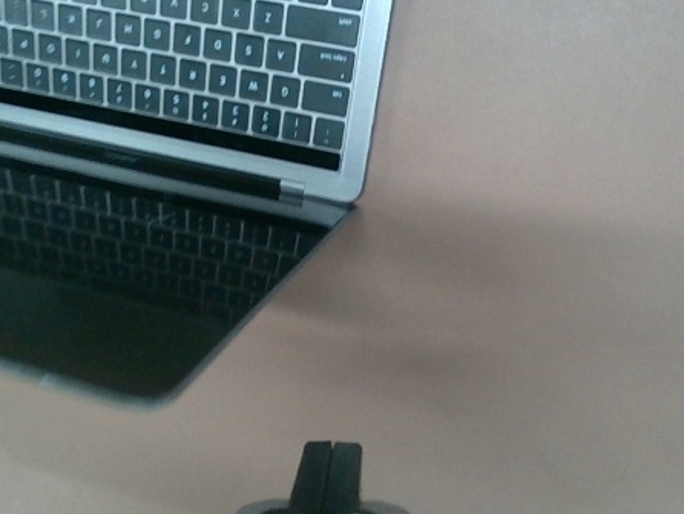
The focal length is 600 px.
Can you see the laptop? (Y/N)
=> Y.
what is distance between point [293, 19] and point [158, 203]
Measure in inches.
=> The actual distance between point [293, 19] and point [158, 203] is close to 4.8 in.
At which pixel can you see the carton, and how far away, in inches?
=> I can't tell, because I don't see any carton.
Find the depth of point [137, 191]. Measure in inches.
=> The picture puts point [137, 191] at a depth of 12.6 in.
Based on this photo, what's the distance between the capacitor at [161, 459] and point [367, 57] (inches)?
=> I can't find the capacitor in this picture.
